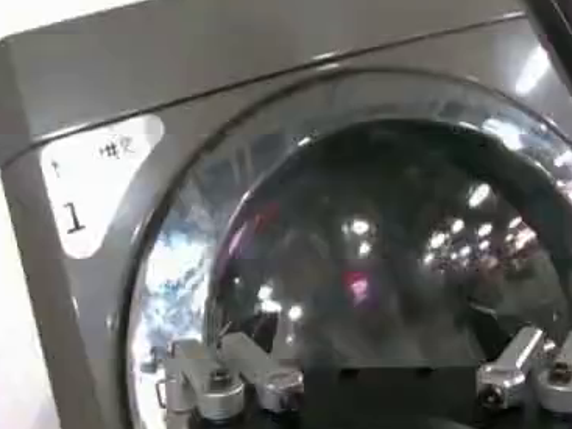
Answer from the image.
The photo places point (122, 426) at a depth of 48 cm.
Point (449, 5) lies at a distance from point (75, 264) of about 54 cm.
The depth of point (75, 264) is 51 cm.
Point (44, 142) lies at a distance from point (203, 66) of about 18 cm.
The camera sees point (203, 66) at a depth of 57 cm.
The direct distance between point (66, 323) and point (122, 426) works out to 11 cm.
